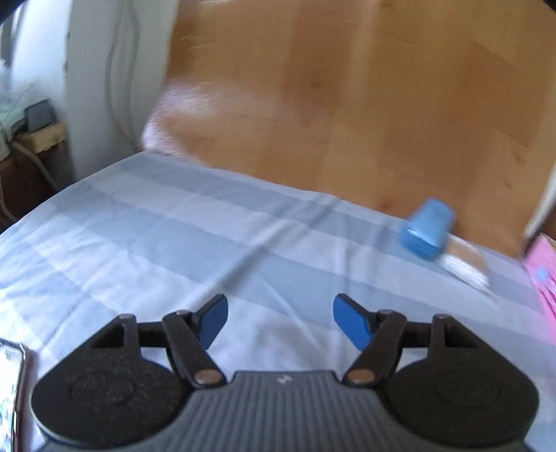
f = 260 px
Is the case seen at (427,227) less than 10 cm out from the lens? no
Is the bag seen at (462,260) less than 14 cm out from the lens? no
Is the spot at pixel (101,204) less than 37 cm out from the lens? yes
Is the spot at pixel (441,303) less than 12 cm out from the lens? no
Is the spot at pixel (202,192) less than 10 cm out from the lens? no
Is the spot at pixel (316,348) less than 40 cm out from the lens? yes
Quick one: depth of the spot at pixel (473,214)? 37.4 cm
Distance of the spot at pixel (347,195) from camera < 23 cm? no
